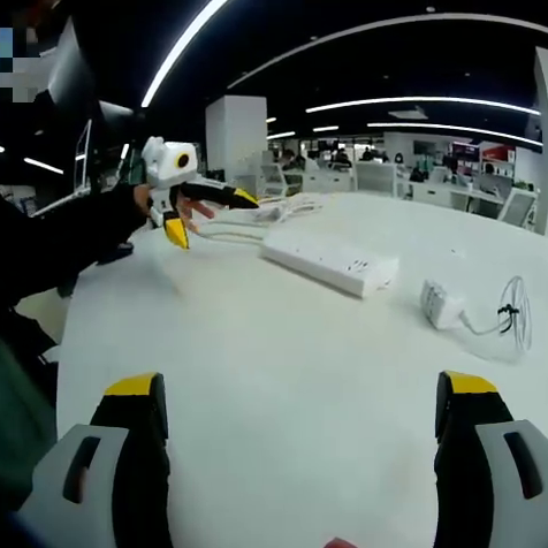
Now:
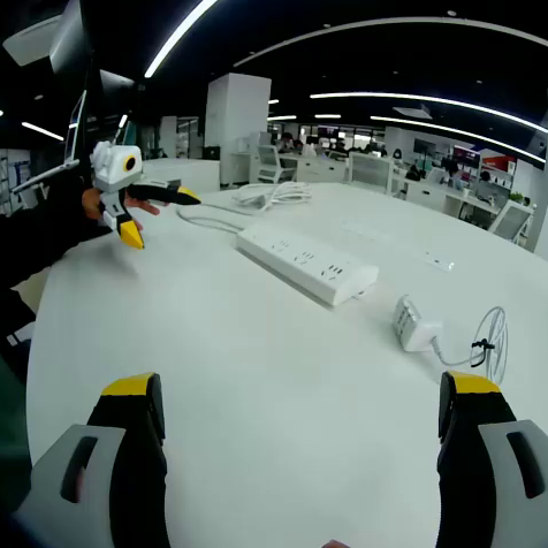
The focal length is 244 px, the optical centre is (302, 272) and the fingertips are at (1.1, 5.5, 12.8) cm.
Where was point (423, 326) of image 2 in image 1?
[450, 302]
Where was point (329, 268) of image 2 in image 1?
[355, 263]
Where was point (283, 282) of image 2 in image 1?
[311, 282]
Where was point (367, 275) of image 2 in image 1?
[390, 266]
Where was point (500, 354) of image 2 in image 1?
[525, 318]
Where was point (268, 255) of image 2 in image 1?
[294, 258]
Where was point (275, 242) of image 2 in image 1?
[299, 246]
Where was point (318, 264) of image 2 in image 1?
[343, 260]
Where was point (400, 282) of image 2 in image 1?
[422, 269]
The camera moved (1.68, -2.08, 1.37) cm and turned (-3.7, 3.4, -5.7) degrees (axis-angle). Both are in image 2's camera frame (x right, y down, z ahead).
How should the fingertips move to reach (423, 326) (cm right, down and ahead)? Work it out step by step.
Match in image 1: (450, 302)
Lens distortion: noticeable, but triangulation still works here
Corrected for the turn = (450, 302) rotated by (3.7, -3.4, 5.7) degrees = (427, 299)
Disparity in y = 299 - 326 = -27 px
Pixels from centre = 299 - 272 = 27 px
Depth = (focal length · move down - pixels from centre · move ahead) / disparity = (244 · (-2.08) - 27 · 1.37) / (-27) = (-507.52 - 36.99) / (-27) = -544.51 / (-27) = 20.2 cm
Right of the camera ≈ 11.2 cm
Down from the camera ≈ 5.0 cm
Offset = (right, down, depth) - fingertips = (11.2, 5.0, 20.2) - (1.1, 5.5, 12.8) = (10.1, -0.5, 7.4) cm
Is that point where the fingertips would close? no
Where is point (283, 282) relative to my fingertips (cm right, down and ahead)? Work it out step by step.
Match in image 1: (311, 282)
Lens distortion: small
Corrected for the turn = (311, 282) rotated by (3.7, -3.4, 5.7) degrees = (296, 266)
Disparity in y = 266 - 282 = -16 px
Pixels from centre = 266 - 272 = -6 px
Depth = (focal length · move down - pixels from centre · move ahead) / disparity = (244 · (-2.08) - (-6) · 1.37) / (-16) = (-507.52 - (-8.22)) / (-16) = -499.3 / (-16) = 31.2 cm
Right of the camera = (x - centre x) · depth / focal length = (283 - 302) · 31.2 / 244 = -2.4 cm
Down from the camera = (y - centre y) · depth / focal length = (282 - 272) · 31.2 / 244 = 1.3 cm
Offset = (right, down, depth) - fingertips = (-2.4, 1.3, 31.2) - (1.1, 5.5, 12.8) = (-3.5, -4.2, 18.4) cm
Is that point where the fingertips would close? no
